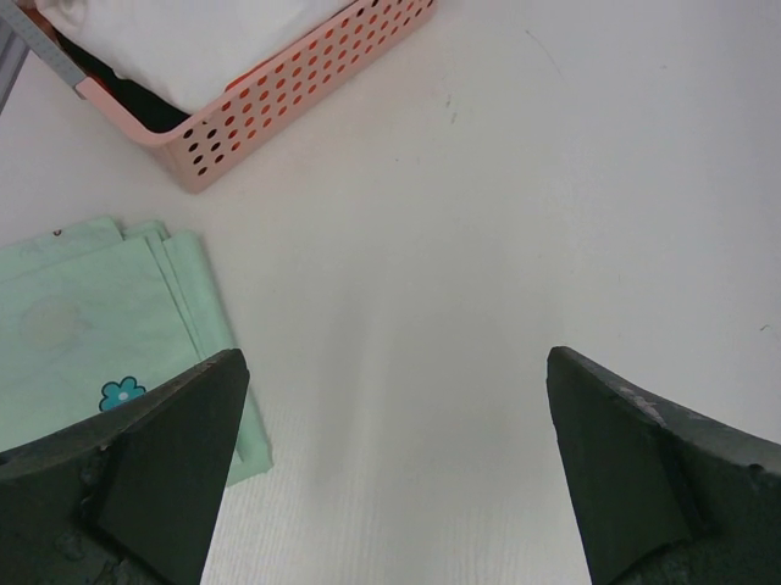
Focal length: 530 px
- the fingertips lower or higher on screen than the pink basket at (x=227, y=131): lower
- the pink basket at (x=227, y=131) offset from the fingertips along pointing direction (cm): 23
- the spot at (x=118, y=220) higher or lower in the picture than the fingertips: higher
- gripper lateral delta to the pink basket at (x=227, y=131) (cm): 11 left
